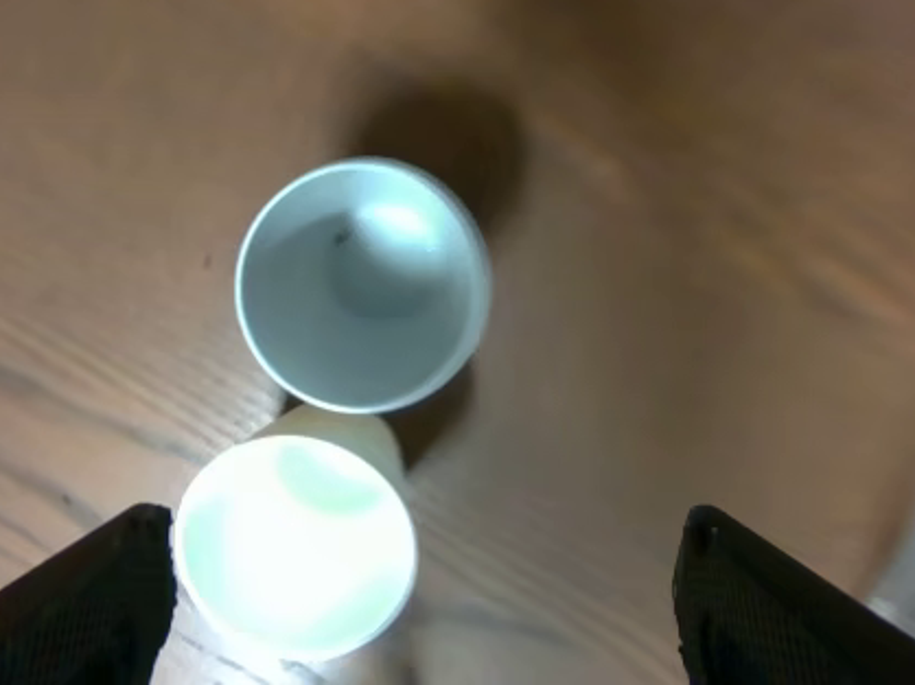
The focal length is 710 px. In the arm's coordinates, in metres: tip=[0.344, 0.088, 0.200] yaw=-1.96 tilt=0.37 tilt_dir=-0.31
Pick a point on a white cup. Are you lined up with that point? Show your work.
White cup: at (362, 276)
Where the gripper would land: (423, 355)
Gap right in the image ≈ -0.027 m
Gap up in the image ≈ 0.021 m
Image right, in the arm's axes = (cos(yaw), sin(yaw)) = (cos(-1.96), sin(-1.96)) = (-0.379, -0.925)
Image up, in the arm's axes = (-sin(yaw), cos(yaw)) = (0.925, -0.379)
Move = gap right × image right + gap up × image up = -0.027 × (-0.379, -0.925) + 0.021 × (0.925, -0.379) = (0.030, 0.017) m
Goal = tip + move = (0.344, 0.088) + (0.030, 0.017) = (0.374, 0.105) m
Distance to move = √(0.030² + 0.017²) = 0.034 m
Lined up (within 0.02 m)? 0.034 ≥ 0.02, so no
